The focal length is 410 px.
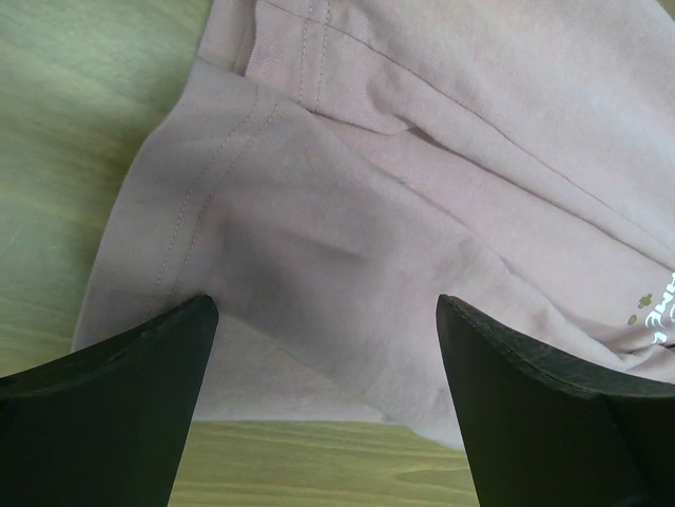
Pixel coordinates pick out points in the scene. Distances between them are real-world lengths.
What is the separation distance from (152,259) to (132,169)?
30mm

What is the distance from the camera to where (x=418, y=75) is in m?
0.152

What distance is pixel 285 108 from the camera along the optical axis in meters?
0.136

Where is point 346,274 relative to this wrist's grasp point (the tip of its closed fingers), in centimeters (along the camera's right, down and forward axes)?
(0.8, -1.0, 1.7)

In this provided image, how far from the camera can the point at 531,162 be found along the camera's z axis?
186 millimetres

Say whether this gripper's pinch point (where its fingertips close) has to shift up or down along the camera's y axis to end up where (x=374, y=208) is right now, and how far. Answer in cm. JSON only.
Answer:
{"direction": "up", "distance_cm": 3.6}

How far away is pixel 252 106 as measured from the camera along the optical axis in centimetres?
13.3

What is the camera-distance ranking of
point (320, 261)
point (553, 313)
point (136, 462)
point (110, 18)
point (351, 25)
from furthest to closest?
point (553, 313) > point (320, 261) > point (351, 25) > point (110, 18) > point (136, 462)

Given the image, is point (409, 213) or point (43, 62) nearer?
point (43, 62)

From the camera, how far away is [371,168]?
157mm

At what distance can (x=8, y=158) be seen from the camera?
4.65 inches

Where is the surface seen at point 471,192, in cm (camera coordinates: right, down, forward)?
(5.8, -3.0, 18.3)

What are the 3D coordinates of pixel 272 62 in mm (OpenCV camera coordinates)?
(-22, -64, 134)

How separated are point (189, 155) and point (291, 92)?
40 mm

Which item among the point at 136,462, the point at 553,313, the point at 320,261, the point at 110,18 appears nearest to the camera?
the point at 136,462

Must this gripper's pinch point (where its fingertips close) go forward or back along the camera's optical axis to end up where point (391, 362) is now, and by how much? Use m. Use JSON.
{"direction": "forward", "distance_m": 0.035}

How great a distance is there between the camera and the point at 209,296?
15.1 centimetres

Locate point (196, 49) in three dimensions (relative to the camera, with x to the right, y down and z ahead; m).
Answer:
(-0.045, -0.065, 0.127)

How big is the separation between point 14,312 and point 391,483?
0.188 m

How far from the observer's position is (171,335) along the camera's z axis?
114 mm

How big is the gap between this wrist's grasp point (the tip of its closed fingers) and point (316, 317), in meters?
0.018

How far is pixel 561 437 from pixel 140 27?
147 millimetres

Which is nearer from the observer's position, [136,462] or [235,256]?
[136,462]

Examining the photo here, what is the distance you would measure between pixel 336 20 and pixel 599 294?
0.205 m

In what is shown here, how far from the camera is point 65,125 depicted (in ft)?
0.396

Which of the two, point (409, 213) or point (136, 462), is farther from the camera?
point (409, 213)

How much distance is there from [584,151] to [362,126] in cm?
11.7
